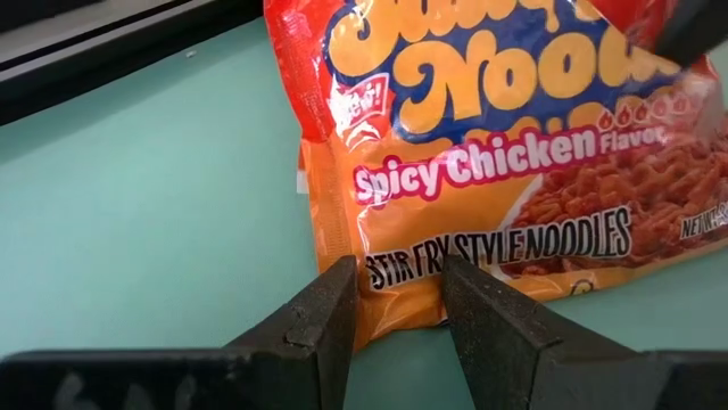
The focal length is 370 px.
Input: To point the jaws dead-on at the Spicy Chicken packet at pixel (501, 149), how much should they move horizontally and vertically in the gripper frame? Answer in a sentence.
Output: Aligning the claw with the Spicy Chicken packet at pixel (501, 149) in the gripper's frame takes 1.2 in right and 1.3 in up.
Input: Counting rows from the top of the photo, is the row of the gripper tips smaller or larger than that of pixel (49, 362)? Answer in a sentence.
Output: The row number is smaller for the gripper tips.
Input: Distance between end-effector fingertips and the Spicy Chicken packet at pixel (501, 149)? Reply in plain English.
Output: Straight-line range from the fingertips to the Spicy Chicken packet at pixel (501, 149): 1.9 in.
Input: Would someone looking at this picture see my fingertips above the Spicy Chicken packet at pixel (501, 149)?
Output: No.
